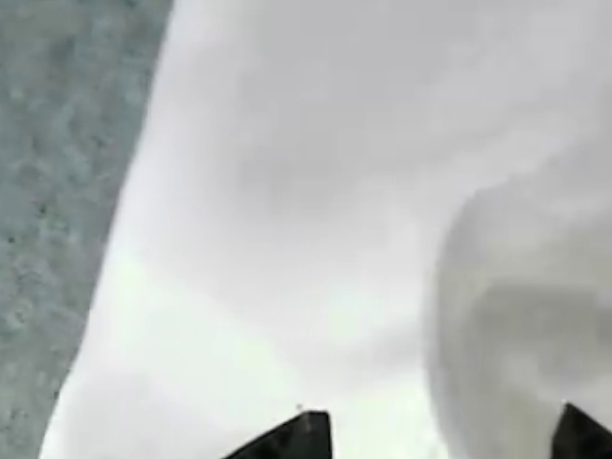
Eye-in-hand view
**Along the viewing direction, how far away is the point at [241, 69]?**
172 mm

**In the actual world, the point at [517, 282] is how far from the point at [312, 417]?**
45 mm

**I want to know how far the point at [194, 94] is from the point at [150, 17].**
18 mm

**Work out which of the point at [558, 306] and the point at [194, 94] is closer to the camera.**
the point at [558, 306]

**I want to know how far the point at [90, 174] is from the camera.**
196 mm

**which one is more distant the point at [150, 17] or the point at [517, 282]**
the point at [150, 17]

